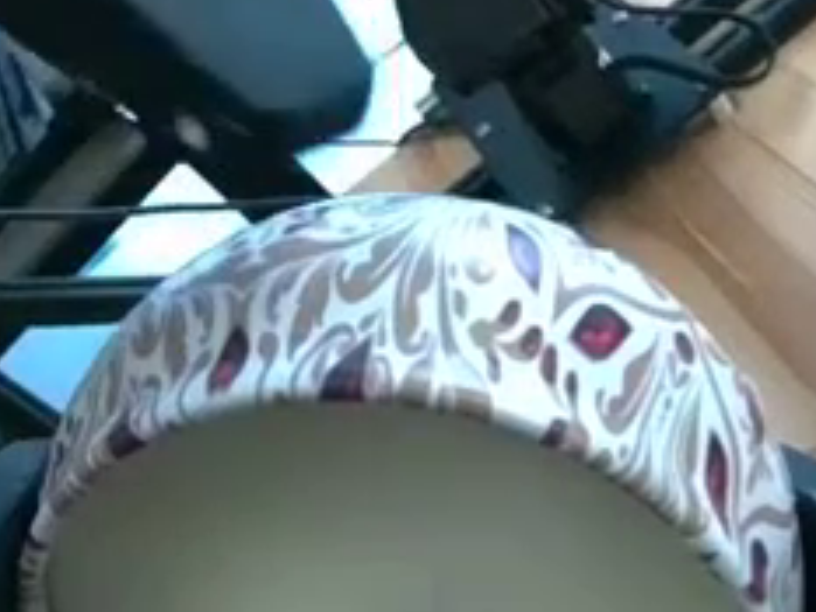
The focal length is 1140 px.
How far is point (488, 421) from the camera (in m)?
0.074
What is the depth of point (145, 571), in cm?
9.8
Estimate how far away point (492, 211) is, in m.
0.091
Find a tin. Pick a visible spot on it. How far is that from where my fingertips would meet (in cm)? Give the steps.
Where the fingertips would meet: pixel (420, 489), depth ~ 10.9 cm
Tin: pixel (415, 550), depth ~ 9.7 cm
Forward = object depth - fingertip depth = 9.7 - 10.9 = -1.2 cm
Right of the fingertips ~ -0.2 cm
Down from the fingertips ~ 0.3 cm
Straight-line distance = sqrt(forward**2 + right**2 + down**2) = sqrt((-1.2)**2 + (-0.2)**2 + 0.3**2) = 1.3 cm
